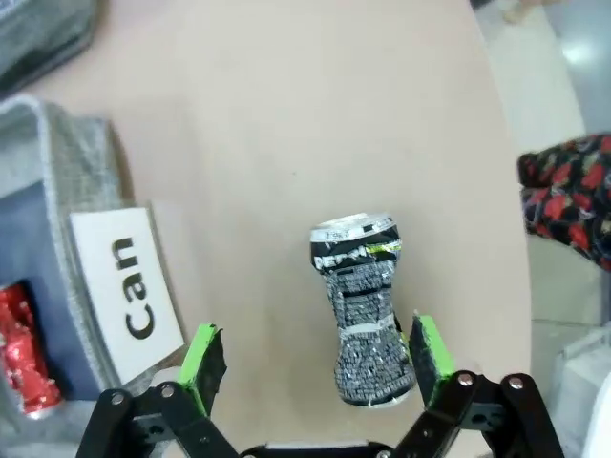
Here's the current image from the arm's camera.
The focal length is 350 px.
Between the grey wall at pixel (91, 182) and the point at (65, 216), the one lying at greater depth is the grey wall at pixel (91, 182).
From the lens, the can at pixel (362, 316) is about 8 inches away.
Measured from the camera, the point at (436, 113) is 10 inches away.
